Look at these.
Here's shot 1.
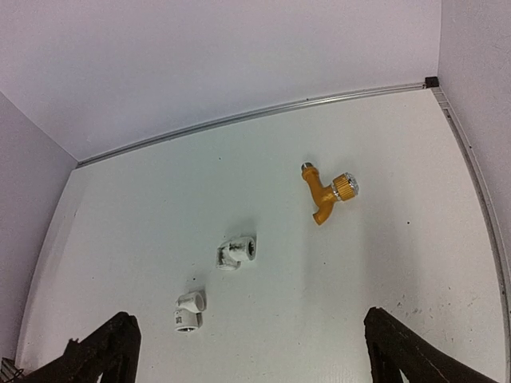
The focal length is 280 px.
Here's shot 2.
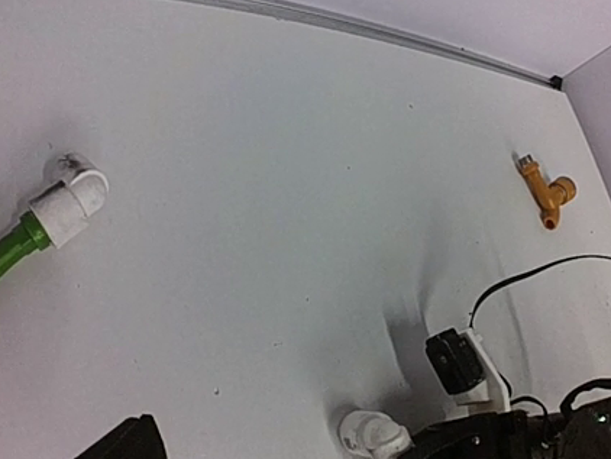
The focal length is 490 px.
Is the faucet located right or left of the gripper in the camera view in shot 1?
right
